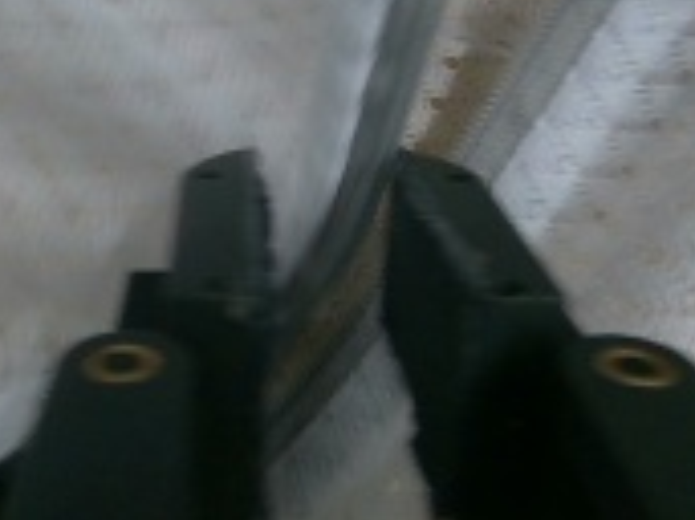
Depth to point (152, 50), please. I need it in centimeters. roughly 11.8 cm
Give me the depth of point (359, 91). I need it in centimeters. roughly 11.5 cm
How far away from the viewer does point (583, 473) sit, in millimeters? roughly 66 mm
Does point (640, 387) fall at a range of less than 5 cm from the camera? no
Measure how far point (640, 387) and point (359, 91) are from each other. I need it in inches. roughly 2.3 in
